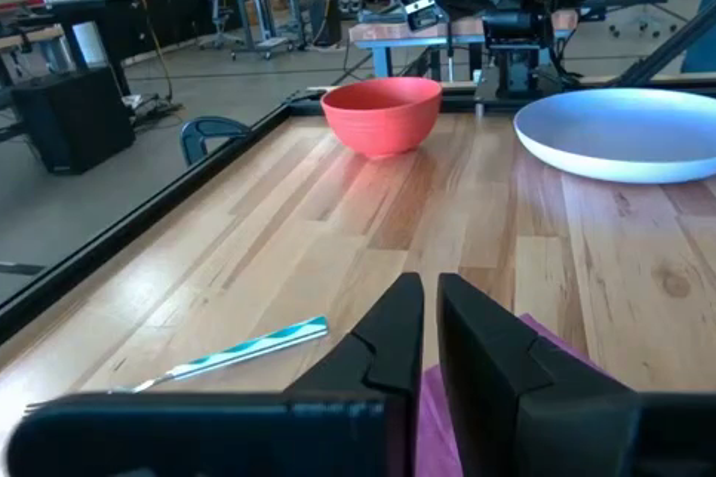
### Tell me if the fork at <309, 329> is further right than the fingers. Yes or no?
no

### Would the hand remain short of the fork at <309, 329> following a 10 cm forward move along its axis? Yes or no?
yes

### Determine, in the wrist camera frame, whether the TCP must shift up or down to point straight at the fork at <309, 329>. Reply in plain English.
Shift down.

